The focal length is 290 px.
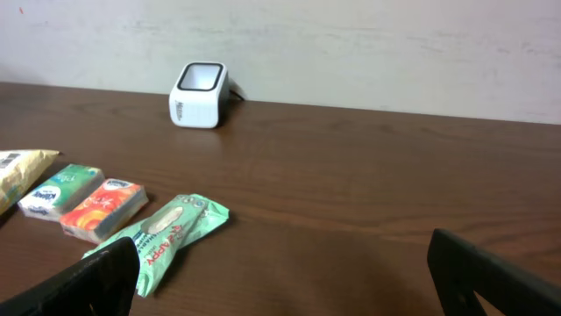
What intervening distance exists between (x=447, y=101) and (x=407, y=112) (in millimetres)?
74

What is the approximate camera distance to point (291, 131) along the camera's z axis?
50.2cm

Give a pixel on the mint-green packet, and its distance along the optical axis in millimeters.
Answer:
[162,237], 262 millimeters

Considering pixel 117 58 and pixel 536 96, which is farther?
pixel 117 58

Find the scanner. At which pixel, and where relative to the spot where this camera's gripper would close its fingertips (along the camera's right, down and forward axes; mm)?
[198,95], offset (-133, -138, 383)

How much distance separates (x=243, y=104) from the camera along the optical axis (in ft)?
1.966

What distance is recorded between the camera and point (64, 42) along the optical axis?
2.030 ft

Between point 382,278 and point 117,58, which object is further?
point 117,58

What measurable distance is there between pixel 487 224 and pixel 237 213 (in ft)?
0.943

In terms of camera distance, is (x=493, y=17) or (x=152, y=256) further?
(x=493, y=17)

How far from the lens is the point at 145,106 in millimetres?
587

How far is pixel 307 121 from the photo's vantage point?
533mm

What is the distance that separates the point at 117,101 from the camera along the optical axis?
60.9 centimetres

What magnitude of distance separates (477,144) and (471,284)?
1.607 ft

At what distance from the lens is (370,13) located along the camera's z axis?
1.599ft

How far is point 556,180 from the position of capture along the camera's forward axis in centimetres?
39.1

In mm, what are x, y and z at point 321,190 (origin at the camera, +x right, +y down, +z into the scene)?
(56, 43, 368)

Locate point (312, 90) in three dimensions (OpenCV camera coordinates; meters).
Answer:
(0.070, -0.134, 0.580)

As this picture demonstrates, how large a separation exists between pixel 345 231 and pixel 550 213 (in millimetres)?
253
